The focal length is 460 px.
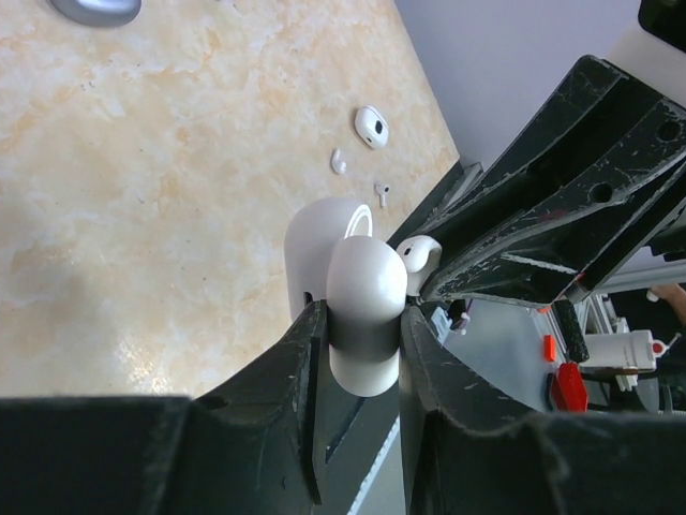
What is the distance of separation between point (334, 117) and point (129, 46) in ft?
0.809

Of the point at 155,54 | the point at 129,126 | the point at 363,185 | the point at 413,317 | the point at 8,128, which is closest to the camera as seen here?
the point at 413,317

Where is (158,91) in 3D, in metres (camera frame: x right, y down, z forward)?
(-0.149, -0.134, 0.378)

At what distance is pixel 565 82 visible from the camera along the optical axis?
0.648 feet

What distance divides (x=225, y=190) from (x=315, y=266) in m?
0.287

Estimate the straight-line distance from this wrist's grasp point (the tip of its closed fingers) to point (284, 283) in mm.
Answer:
299

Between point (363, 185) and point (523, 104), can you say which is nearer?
point (363, 185)

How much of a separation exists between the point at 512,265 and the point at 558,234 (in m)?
0.026

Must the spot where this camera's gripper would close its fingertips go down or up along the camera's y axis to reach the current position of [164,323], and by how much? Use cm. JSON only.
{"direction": "down", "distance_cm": 2.9}

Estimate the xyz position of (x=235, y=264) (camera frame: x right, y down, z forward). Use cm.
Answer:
(-9.2, 0.6, 40.2)

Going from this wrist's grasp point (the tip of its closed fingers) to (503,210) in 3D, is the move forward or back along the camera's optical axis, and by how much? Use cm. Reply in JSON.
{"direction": "forward", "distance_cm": 5.3}

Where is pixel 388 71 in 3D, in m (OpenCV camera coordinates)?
(0.068, -0.275, 0.682)

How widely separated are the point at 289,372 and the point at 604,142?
17.8 cm

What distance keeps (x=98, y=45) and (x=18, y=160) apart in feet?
0.368

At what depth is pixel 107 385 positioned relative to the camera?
305mm

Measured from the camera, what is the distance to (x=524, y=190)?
20.1cm

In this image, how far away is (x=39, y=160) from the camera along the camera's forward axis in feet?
0.988

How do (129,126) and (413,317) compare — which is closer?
(413,317)

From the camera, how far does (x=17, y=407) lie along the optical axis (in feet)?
0.117

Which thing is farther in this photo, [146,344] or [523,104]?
[523,104]

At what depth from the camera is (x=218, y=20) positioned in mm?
443

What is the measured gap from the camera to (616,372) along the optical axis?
111.5 centimetres

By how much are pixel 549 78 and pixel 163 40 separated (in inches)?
23.88

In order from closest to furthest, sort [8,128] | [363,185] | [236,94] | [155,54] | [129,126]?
[8,128] → [129,126] → [155,54] → [236,94] → [363,185]

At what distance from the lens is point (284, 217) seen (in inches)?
18.08

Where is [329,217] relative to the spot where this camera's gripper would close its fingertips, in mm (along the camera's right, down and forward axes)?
(-10, -32, -4)

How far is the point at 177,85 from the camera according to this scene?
0.394 metres
